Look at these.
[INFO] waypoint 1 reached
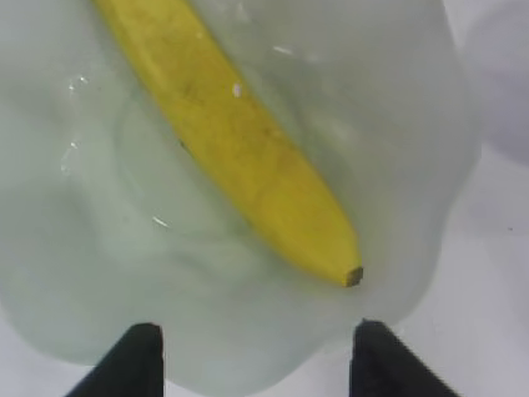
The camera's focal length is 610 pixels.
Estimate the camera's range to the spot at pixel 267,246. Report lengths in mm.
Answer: About 285 mm
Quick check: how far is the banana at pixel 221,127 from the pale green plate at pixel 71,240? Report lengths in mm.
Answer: About 84 mm
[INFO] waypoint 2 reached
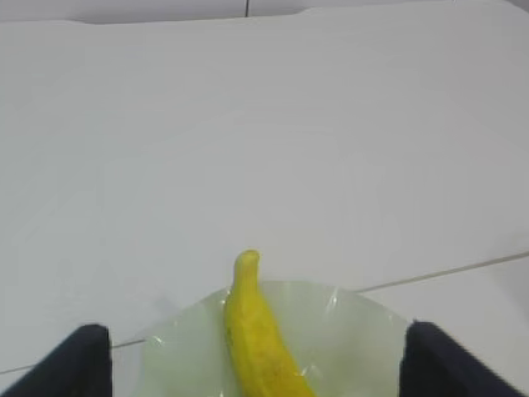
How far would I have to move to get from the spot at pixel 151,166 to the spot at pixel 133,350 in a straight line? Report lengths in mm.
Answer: About 236 mm
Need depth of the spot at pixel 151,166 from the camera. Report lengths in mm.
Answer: About 637 mm
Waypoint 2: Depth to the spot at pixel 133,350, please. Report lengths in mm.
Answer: About 453 mm
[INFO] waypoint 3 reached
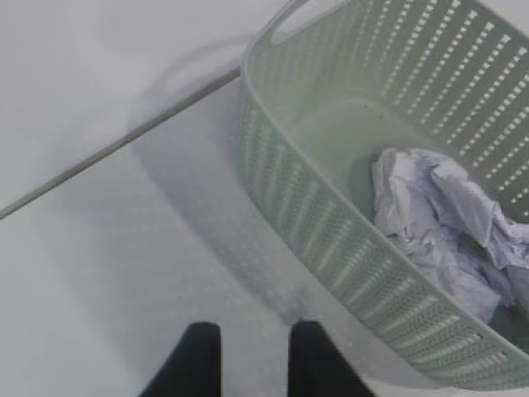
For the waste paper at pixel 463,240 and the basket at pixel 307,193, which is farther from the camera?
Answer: The waste paper
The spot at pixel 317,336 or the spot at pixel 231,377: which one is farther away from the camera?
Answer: The spot at pixel 231,377
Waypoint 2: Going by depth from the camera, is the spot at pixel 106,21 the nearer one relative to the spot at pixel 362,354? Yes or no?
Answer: No
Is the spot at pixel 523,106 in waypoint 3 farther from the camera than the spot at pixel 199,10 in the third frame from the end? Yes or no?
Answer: Yes
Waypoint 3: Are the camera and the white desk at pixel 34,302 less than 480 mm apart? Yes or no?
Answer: Yes
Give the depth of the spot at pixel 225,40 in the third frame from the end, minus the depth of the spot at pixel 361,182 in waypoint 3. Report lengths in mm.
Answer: -77 mm
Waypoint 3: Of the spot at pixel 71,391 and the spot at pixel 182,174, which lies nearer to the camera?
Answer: The spot at pixel 71,391
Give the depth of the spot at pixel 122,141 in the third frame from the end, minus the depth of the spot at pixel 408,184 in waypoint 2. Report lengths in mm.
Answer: -368 mm
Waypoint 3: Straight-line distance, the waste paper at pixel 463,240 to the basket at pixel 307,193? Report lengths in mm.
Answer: About 119 mm
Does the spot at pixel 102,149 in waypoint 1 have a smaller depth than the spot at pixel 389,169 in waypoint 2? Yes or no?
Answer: Yes
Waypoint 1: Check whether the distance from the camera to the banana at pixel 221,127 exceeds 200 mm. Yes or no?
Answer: Yes
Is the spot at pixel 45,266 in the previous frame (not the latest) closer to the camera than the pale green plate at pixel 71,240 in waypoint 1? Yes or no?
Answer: No
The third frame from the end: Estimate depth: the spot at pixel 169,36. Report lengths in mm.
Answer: About 265 mm
